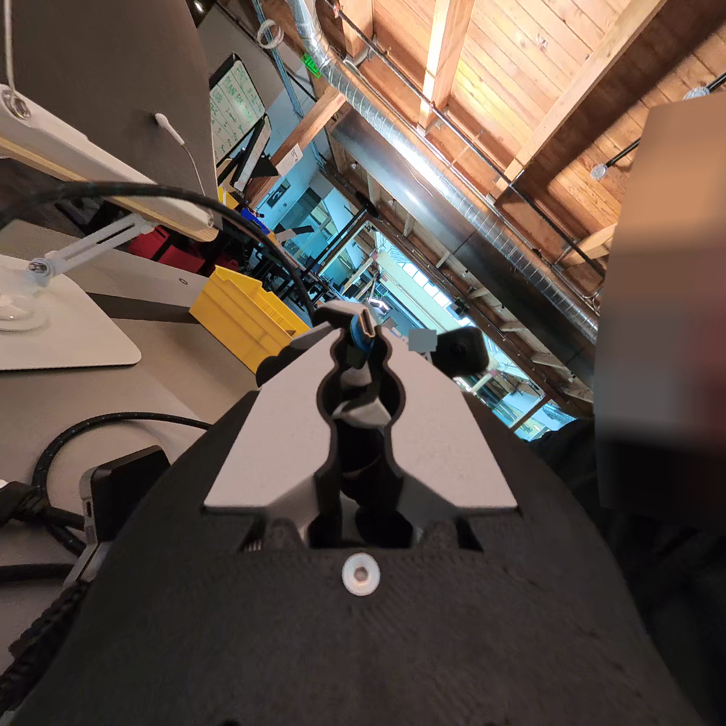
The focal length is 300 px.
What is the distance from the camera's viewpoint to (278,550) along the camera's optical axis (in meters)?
0.052

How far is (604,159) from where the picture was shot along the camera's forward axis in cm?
279.8

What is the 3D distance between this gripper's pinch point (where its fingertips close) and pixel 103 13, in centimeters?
32.6

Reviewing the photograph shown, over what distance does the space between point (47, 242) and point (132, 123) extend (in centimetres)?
27.7

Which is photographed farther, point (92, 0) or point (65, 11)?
point (92, 0)

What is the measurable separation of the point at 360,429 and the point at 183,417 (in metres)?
0.228

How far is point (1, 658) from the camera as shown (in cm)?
13.8

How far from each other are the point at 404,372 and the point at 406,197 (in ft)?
15.757

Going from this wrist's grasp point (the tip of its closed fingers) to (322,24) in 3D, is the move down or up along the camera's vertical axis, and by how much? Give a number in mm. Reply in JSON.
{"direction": "up", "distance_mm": 4319}

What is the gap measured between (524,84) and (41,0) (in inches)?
154.27

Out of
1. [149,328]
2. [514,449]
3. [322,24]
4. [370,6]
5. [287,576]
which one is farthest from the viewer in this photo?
[322,24]

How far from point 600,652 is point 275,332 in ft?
1.790

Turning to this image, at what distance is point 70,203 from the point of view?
2197 mm

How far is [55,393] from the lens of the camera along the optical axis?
253mm

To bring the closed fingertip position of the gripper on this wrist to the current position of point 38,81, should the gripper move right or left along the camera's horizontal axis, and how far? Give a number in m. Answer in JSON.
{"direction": "left", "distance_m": 0.192}

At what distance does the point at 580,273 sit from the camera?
3.942 m

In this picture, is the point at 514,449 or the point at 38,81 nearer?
the point at 514,449

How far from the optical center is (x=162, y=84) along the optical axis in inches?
11.65

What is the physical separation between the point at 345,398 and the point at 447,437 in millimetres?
95

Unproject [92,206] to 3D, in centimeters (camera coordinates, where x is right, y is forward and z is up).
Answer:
(-208.9, 235.5, 120.9)

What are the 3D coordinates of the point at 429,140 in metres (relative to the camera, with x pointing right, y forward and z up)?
(0.876, 3.997, 2.925)

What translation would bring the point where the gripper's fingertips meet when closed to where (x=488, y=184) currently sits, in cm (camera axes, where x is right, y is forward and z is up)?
(163.2, 380.4, 230.5)

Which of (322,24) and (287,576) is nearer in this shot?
(287,576)

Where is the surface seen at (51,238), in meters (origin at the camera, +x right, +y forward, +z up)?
(-0.431, 0.421, 0.173)

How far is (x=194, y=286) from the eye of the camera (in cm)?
69.3

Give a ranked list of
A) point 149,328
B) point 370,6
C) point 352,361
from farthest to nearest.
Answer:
point 370,6 > point 149,328 > point 352,361

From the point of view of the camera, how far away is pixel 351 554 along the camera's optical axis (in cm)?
5.3
